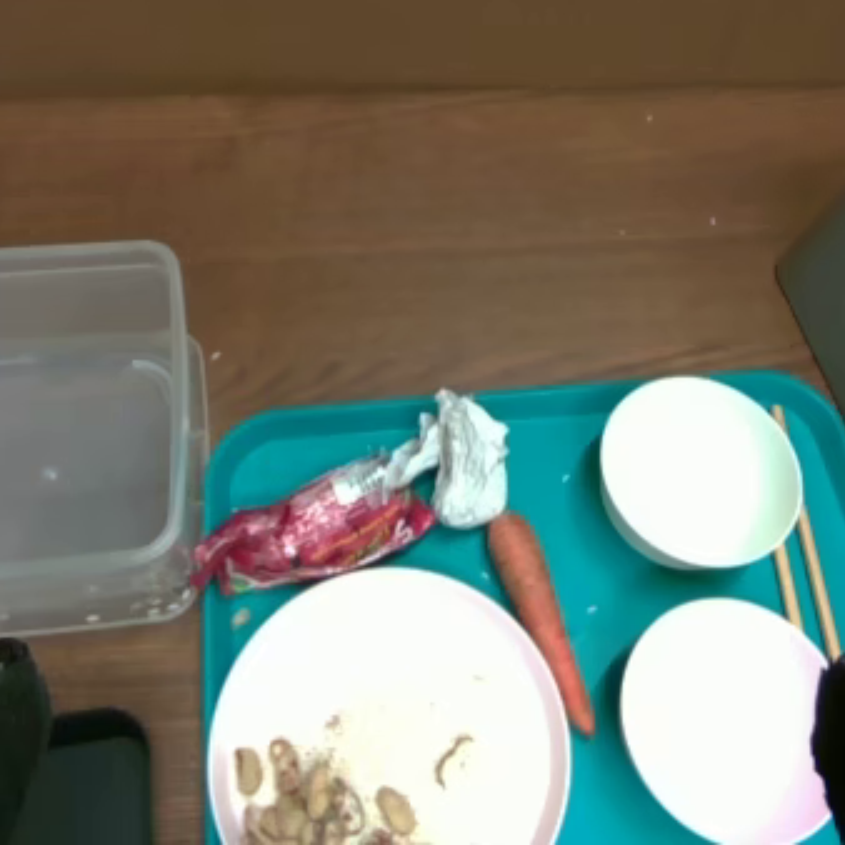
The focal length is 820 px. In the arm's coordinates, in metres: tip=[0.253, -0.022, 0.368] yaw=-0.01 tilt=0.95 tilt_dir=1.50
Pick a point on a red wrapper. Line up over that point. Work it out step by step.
Red wrapper: at (298, 541)
Going straight down, the gripper lands at: (367, 798)
Gap right in the image ≈ -0.045 m
Gap up in the image ≈ 0.132 m
Image right, in the arm's axes = (cos(yaw), sin(yaw)) = (cos(-0.01), sin(-0.01)) = (1.000, -0.010)
Image up, in the arm's axes = (-sin(yaw), cos(yaw)) = (0.010, 1.000)
Move = gap right · image right + gap up · image up = -0.045 · (1.000, -0.010) + 0.132 · (0.010, 1.000) = (-0.044, 0.132) m
New position = tip + move = (0.253, -0.022) + (-0.044, 0.132) = (0.209, 0.110) m
Length of the move = √((-0.044)² + 0.132²) = 0.139 m
Lined up before moving (within 0.02 m)? 0.139 ≥ 0.02, so no
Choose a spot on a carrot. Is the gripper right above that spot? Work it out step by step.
Carrot: at (511, 536)
Going straight down, the gripper lands at: (367, 798)
Gap right in the image ≈ 0.076 m
Gap up in the image ≈ 0.137 m
Image right, in the arm's axes = (cos(yaw), sin(yaw)) = (cos(-0.01), sin(-0.01)) = (1.000, -0.010)
Image up, in the arm's axes = (-sin(yaw), cos(yaw)) = (0.010, 1.000)
Move = gap right · image right + gap up · image up = 0.076 · (1.000, -0.010) + 0.137 · (0.010, 1.000) = (0.077, 0.136) m
New position = tip + move = (0.253, -0.022) + (0.077, 0.136) = (0.330, 0.114) m
Length of the move = √(0.077² + 0.136²) = 0.156 m
Lined up (within 0.02 m)? 0.156 ≥ 0.02, so no
